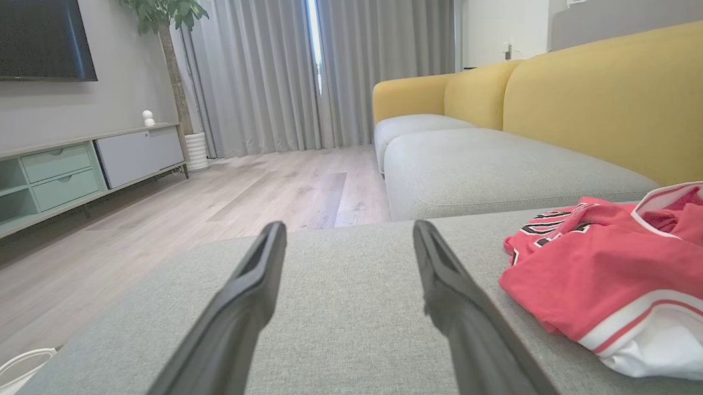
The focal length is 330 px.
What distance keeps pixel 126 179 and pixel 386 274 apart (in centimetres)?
233.8

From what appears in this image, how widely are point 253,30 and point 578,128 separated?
340.7 cm

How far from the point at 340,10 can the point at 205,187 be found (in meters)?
2.330

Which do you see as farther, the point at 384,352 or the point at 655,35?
the point at 655,35

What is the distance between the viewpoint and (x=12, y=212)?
60.73 inches

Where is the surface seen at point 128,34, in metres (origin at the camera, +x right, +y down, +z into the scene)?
(-1.893, -1.383, 2.699)

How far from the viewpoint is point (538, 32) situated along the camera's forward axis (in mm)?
1822

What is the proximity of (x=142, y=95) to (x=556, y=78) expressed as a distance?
10.213 feet

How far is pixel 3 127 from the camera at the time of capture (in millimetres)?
1686

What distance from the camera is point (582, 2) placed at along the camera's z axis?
1.459 m

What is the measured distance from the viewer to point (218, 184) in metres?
2.556

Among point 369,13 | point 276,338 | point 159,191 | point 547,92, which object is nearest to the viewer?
point 276,338

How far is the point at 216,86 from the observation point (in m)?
3.660

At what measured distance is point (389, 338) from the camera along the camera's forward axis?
0.267 meters

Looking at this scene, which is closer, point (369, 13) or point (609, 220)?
point (609, 220)

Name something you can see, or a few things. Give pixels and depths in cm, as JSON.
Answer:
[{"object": "garment", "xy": [627, 277], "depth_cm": 22.9}]

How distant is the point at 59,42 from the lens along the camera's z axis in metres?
1.958

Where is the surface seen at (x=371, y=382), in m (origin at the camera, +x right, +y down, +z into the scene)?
(0.014, 0.134, 0.231)
